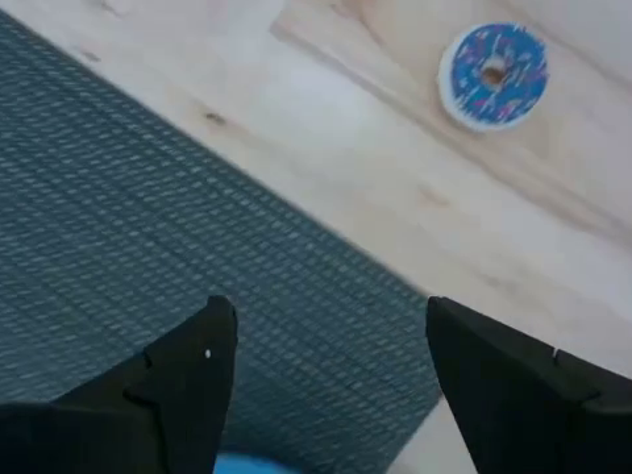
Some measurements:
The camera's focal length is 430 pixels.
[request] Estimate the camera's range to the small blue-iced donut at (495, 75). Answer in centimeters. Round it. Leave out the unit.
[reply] 20
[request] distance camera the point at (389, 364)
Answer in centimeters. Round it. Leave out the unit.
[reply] 23
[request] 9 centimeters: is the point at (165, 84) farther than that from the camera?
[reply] yes
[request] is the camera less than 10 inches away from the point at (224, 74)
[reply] yes
